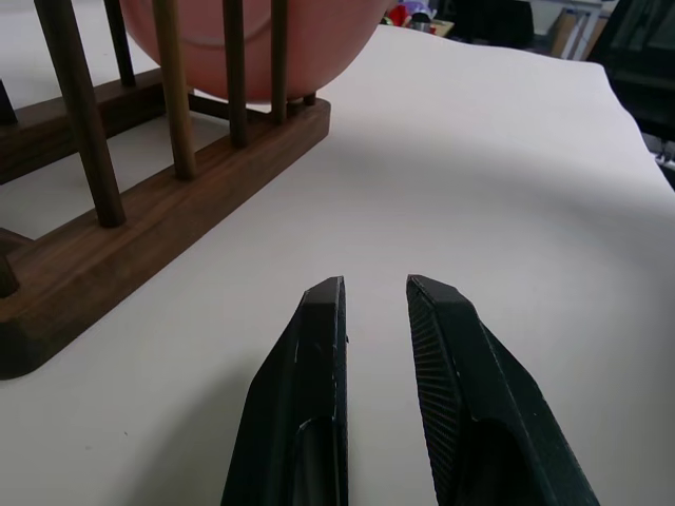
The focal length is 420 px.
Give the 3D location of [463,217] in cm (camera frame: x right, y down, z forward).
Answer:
(6.0, -1.8, 19.8)

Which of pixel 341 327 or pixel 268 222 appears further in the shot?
pixel 268 222

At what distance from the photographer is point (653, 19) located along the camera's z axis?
1153 mm

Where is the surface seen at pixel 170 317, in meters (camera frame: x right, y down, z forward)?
(-0.052, 0.020, 0.129)

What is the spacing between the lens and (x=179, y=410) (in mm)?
106

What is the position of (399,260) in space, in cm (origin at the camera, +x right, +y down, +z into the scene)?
(2.4, 0.2, 16.5)

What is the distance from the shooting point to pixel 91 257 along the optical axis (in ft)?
0.403

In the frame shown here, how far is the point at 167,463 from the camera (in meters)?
0.096

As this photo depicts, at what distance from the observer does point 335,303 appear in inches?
3.21

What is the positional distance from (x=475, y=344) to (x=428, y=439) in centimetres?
2.3

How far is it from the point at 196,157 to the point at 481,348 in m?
0.149

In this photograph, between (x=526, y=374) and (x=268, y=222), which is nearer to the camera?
(x=526, y=374)

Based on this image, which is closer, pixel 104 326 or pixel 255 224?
pixel 104 326

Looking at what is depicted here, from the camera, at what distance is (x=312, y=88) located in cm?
23.0

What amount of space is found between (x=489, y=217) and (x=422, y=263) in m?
0.057

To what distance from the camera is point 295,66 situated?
0.210m

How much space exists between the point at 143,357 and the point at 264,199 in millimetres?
95

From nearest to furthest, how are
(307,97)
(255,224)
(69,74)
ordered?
(69,74) < (255,224) < (307,97)

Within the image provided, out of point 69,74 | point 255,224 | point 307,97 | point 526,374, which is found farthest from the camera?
point 307,97

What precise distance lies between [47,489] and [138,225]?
0.256 feet

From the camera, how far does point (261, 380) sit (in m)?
0.069

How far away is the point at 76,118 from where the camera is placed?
0.368 feet

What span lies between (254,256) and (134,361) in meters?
0.057
